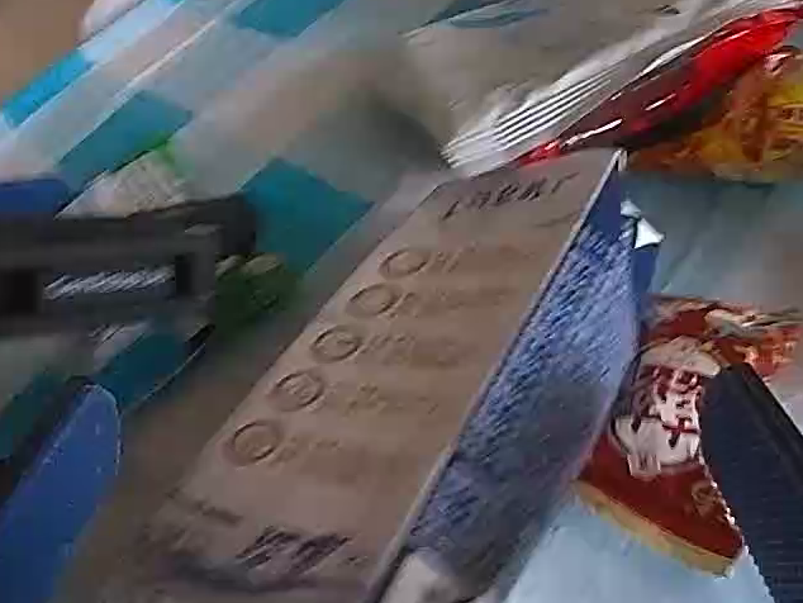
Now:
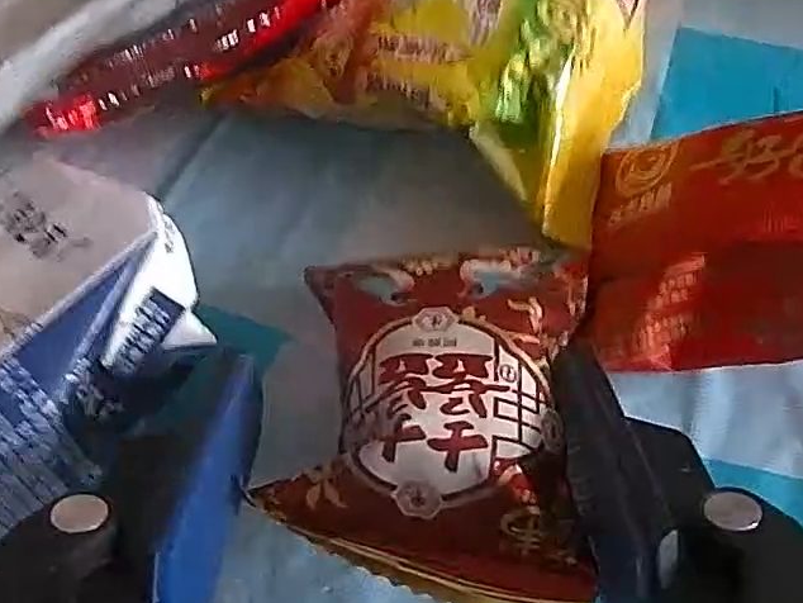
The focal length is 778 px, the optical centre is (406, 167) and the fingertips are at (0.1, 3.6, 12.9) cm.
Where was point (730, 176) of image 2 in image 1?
out of view
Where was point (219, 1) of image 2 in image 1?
[660, 72]
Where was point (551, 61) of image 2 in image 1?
out of view
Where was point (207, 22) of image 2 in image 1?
[645, 87]
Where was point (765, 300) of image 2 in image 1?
out of view
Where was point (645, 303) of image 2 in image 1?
out of view
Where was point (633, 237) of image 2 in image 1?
out of view
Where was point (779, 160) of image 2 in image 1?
out of view
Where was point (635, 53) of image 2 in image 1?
out of view
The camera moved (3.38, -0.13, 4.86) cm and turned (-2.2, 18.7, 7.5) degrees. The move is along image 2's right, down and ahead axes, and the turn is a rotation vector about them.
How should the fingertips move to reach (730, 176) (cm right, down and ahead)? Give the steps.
Same point in image 1: out of view, so can't triangulate
Depth by eye ≈ 12.7 cm
Right of the camera ≈ 5.6 cm
Down from the camera ≈ 0.2 cm
From the fingertips = (right, down, depth) − fingertips = (5.6, 0.2, 12.7) − (0.1, 3.6, 12.9) = (5.5, -3.4, -0.2) cm
Between the fingers? no
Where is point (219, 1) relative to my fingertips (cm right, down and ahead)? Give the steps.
Same point in image 1: (660, 72)
Lens distortion: too large to triangulate
Depth by eye ≈ 15.4 cm
Right of the camera ≈ -3.8 cm
Down from the camera ≈ -3.4 cm
From the fingertips = (right, down, depth) − fingertips = (-3.8, -3.4, 15.4) − (0.1, 3.6, 12.9) = (-3.9, -7.0, 2.5) cm
Between the fingers? no
